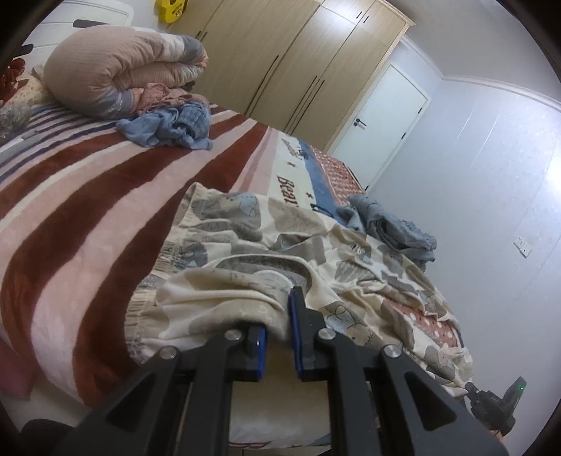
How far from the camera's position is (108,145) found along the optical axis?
0.311 meters

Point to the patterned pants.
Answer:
[245, 253]

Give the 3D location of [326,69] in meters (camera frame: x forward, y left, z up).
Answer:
(1.567, -0.455, 1.615)

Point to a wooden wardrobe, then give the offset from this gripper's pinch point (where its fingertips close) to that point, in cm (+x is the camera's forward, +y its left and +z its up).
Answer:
(298, 60), offset (138.2, -18.1, 170.8)

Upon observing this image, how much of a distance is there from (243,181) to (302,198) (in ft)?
0.539

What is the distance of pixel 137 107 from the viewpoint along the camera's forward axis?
47.0cm

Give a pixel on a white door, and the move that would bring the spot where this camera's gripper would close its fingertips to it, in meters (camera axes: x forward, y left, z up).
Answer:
(386, 123), offset (2.233, -1.454, 1.588)

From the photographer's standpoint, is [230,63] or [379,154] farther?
[379,154]

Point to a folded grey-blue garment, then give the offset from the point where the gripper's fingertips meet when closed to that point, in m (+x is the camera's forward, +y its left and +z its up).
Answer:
(393, 228), offset (0.312, -0.260, 0.055)

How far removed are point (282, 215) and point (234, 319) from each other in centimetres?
26.5

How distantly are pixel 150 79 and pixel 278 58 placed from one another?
1569 millimetres

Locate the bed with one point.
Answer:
(88, 218)

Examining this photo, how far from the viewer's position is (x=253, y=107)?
179.9 centimetres

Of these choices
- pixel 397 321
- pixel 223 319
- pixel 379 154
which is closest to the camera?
pixel 223 319

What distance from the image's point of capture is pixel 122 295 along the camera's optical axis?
0.156 metres

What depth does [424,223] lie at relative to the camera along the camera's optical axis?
185.0 cm

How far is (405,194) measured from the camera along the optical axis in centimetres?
223.0

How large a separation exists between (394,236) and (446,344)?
290 mm

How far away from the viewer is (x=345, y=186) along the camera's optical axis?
3.039ft

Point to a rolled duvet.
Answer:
[119,67]

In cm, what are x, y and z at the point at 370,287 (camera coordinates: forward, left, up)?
(32.8, -15.1, -8.3)

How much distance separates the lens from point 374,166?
276.7cm

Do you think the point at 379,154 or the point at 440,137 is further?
the point at 379,154
